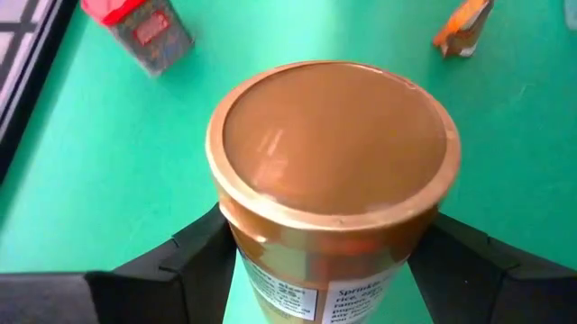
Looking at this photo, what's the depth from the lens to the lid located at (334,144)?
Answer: about 71 mm
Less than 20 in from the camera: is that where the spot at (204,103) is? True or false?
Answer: true
